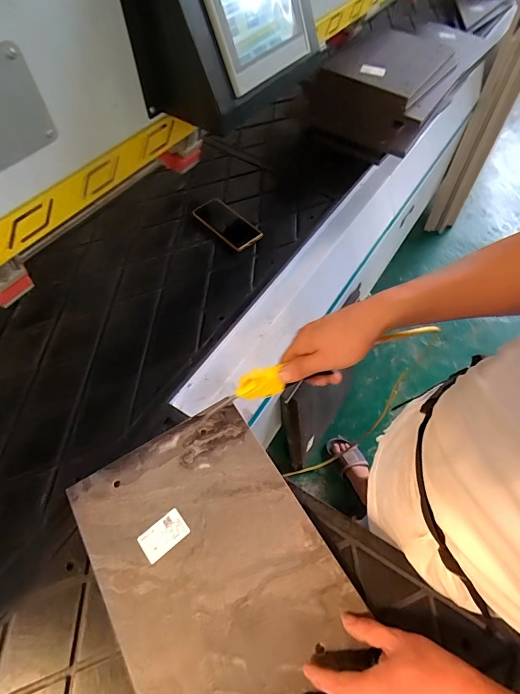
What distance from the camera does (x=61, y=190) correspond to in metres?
0.514

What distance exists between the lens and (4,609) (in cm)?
49.5

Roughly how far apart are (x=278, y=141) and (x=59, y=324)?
2.432 feet

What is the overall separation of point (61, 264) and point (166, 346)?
1.000 feet

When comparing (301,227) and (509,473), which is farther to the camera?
(301,227)

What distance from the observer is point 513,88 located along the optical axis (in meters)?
1.530

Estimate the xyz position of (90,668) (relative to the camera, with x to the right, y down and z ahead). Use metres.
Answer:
(-0.203, 0.388, 0.459)

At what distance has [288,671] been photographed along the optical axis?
42.4 centimetres

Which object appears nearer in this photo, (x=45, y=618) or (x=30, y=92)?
(x=30, y=92)

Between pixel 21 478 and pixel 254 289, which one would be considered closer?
pixel 21 478

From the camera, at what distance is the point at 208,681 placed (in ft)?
1.396

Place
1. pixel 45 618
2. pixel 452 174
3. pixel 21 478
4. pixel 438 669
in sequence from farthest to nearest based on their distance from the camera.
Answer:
1. pixel 452 174
2. pixel 21 478
3. pixel 45 618
4. pixel 438 669

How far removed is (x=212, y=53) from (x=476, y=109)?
1.589 m

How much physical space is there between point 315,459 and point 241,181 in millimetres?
1027

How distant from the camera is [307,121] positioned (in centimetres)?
101.9

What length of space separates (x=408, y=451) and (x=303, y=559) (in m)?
0.200

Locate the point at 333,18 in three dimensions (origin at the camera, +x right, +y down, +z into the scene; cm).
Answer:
(17.5, -76.9, 85.9)

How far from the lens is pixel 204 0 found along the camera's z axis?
18.40 inches

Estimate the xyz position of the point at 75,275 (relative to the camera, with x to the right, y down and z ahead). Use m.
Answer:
(-0.374, -0.147, 0.782)

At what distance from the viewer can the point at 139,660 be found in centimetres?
44.0

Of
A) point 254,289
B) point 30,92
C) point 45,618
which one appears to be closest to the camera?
point 30,92

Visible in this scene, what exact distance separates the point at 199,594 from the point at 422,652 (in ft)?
0.870

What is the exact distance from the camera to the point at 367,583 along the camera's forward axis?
485 mm
